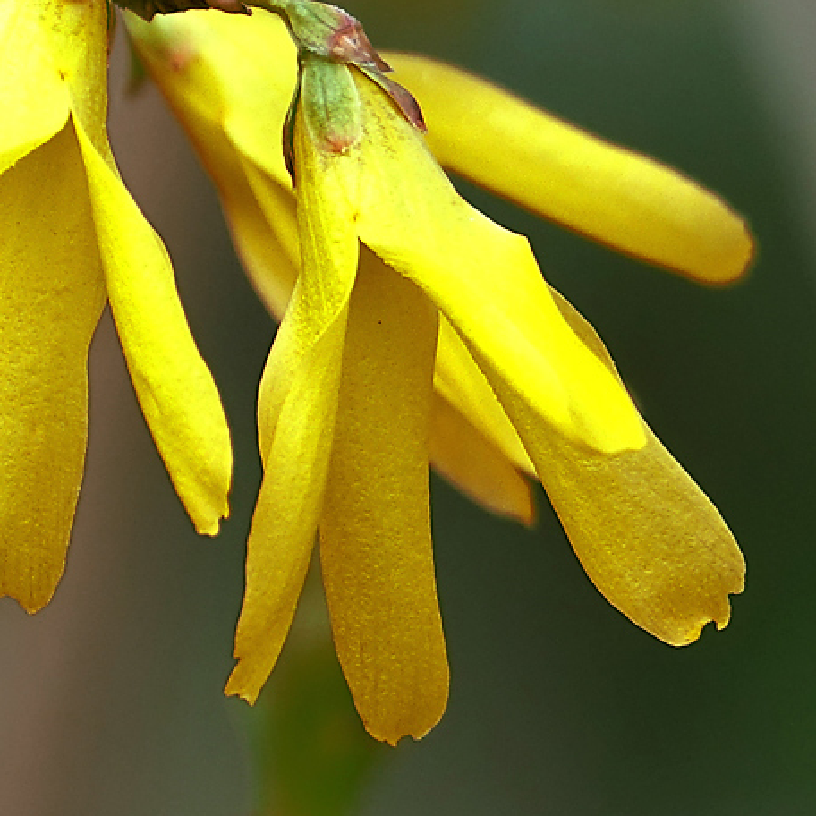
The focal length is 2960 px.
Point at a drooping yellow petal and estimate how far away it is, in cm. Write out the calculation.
Position in the image: (385, 510)
Opposite edges: (374, 256), (389, 741)
Apparent size = sqrt((389 - 374)**2 + (741 - 256)**2) = 485 px
True size ~ 1.8 cm
Distance = focal length * true size / apparent size = 2960 * 1.8 / 485 = 11.0 cm
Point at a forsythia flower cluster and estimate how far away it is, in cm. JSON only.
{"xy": [68, 253], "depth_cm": 11.1}
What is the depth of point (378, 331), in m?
0.111
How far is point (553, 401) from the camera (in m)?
0.104
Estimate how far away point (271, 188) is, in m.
0.121
